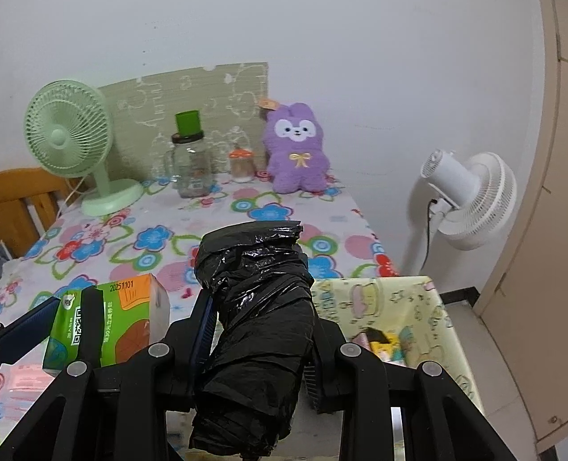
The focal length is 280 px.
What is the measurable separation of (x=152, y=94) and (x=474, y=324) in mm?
1636

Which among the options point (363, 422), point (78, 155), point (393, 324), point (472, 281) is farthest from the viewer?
point (472, 281)

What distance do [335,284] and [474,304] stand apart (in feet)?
4.564

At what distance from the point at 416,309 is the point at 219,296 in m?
0.212

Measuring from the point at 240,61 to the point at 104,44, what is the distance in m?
0.365

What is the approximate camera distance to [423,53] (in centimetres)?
57.2

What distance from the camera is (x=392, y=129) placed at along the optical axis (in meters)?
0.692

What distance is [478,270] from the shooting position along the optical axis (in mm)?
1092

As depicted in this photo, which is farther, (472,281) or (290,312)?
(472,281)

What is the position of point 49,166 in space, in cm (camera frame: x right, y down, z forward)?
(-48.9, -13.8, 41.3)

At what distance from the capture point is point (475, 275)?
1.113 m

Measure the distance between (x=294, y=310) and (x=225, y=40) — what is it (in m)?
0.660

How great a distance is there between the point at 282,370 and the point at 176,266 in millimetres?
363

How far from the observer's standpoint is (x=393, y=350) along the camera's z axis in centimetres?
23.7

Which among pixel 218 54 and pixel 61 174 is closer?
pixel 61 174

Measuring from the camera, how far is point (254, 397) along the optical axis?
0.200ft

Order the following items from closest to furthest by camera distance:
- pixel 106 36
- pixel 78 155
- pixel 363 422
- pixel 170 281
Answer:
pixel 363 422, pixel 170 281, pixel 78 155, pixel 106 36

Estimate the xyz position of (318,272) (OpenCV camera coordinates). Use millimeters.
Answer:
(49, 60, 388)

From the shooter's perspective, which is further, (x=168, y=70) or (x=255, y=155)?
(x=255, y=155)

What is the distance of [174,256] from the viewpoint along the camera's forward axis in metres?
0.416

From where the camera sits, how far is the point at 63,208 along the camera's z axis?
2.222ft

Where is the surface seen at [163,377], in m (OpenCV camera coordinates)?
(-0.034, 0.043, 0.066)

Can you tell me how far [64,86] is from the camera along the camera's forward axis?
0.336 m
